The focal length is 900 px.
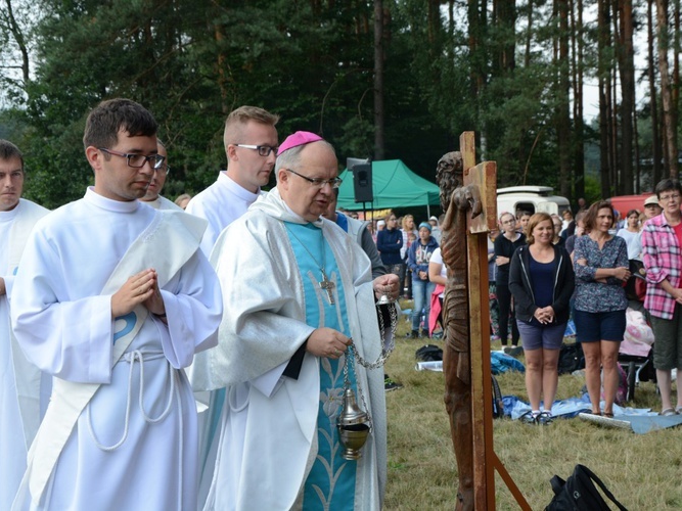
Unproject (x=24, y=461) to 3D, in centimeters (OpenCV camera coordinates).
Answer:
(-164, 107, 471)

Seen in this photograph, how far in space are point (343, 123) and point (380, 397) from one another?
27.7 m

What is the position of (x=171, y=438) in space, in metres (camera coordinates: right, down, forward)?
(-0.61, 0.66, 3.24)

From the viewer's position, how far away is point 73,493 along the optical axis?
10.2 feet

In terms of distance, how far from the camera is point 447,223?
152 inches

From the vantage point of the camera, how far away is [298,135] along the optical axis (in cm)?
388

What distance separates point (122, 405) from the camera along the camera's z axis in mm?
3146

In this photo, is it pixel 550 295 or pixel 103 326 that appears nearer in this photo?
pixel 103 326

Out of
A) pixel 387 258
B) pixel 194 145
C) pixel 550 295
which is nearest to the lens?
pixel 550 295

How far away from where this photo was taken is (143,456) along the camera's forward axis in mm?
3183

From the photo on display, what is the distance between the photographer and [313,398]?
3.70 meters

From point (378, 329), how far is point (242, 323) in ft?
2.23

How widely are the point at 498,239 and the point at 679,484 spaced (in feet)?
20.7

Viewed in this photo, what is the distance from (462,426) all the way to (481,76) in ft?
91.5

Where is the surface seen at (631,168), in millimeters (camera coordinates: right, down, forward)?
(11521, -3468, 35766)

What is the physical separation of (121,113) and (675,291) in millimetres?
5622

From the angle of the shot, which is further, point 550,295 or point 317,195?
point 550,295

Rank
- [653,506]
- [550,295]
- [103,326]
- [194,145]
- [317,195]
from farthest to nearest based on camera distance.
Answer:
[194,145], [550,295], [653,506], [317,195], [103,326]

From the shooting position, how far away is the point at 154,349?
10.7ft

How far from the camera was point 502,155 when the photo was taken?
29.9m

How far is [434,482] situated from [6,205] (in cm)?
328

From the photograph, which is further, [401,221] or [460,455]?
[401,221]

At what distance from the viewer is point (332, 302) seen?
393cm
